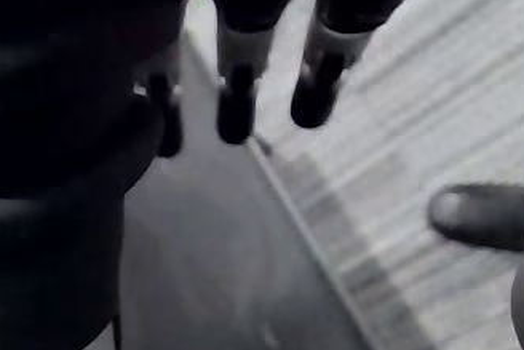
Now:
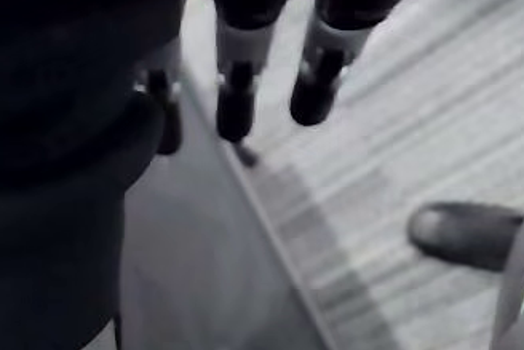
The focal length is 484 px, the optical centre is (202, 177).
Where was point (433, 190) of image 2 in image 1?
[452, 173]
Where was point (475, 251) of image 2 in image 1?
[496, 232]
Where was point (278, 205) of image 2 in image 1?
[296, 193]
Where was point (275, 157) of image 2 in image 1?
[289, 146]
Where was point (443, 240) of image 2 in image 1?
[464, 222]
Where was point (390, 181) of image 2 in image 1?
[407, 166]
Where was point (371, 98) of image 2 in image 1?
[384, 83]
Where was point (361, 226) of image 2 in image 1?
[380, 212]
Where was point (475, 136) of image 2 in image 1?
[492, 116]
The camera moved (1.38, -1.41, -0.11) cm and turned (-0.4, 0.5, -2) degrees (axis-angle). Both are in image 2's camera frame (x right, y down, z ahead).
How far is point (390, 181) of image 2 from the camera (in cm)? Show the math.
Match in image 1: (407, 166)
Lens distortion: small
With the camera's turn undone = (407, 166) rotated by (0.4, -0.5, 2) degrees = (402, 170)
Disparity in x = 402 - 390 = 12 px
Pixels from centre = 402 - 202 = 200 px
Depth = (focal length * move right - pixels from centre * move ahead) / disparity = (484 * 1.38 - 200 * (-0.11)) / 12 = (667.92 - (-22)) / 12 = 689.92 / 12 = 57.5 cm
